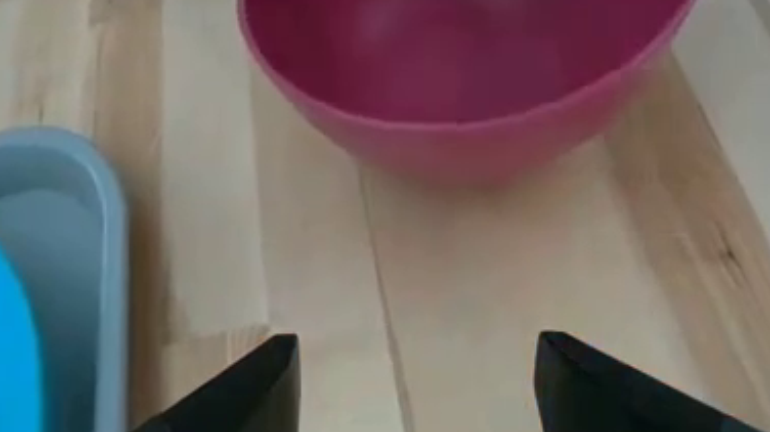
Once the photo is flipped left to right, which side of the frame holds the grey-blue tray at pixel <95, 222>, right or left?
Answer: Right.
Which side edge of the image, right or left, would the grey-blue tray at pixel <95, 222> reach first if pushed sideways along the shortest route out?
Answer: Left.
